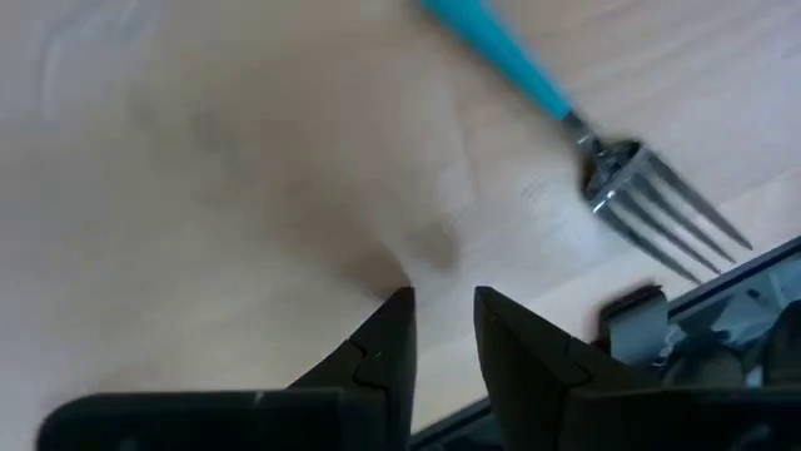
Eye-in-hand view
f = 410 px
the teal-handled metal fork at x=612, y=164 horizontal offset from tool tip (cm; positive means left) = -4.8
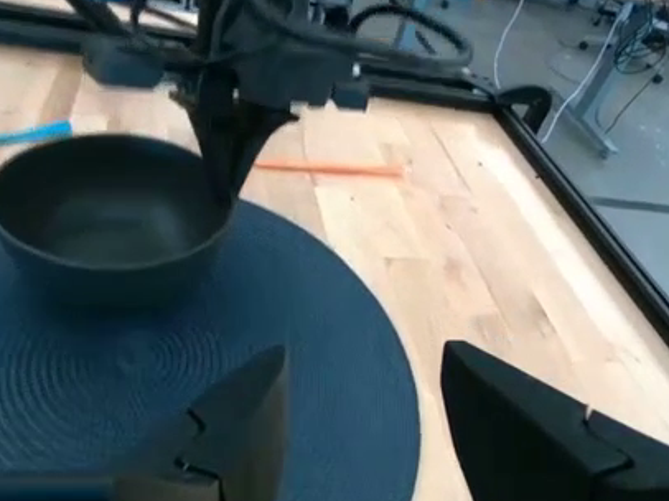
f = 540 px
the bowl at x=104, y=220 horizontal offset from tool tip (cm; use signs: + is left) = 16.4
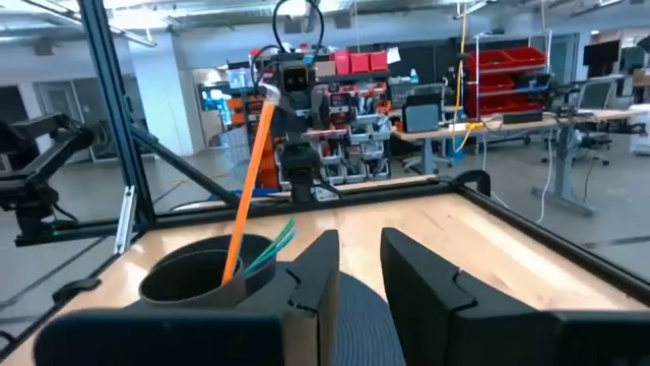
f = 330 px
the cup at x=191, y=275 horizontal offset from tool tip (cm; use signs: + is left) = 12.9
